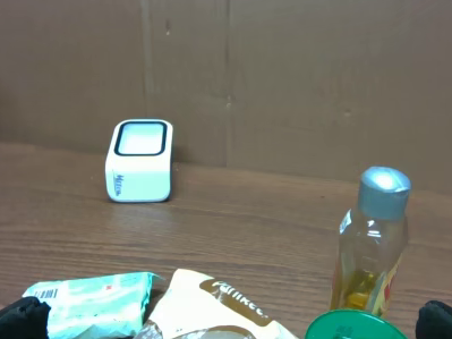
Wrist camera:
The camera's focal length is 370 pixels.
Suppose the fingers open to 5 cm. Is the white barcode scanner too wide to slip between them? Write 1 for yes and 0 for no.
1
The teal packet is the goal: which vertical direction on screen gets the white barcode scanner there?
Down
Is the teal packet farther from the camera than the white barcode scanner? Answer farther if so, closer if not.
Closer
